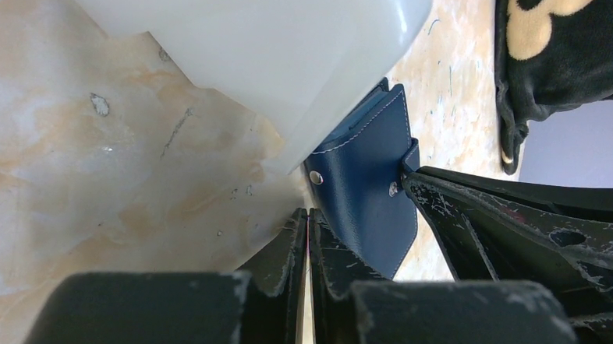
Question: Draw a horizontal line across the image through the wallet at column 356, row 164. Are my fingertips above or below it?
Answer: below

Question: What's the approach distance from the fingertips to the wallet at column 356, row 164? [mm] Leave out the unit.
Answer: 17

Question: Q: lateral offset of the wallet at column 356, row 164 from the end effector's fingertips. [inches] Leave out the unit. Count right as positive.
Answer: +0.9

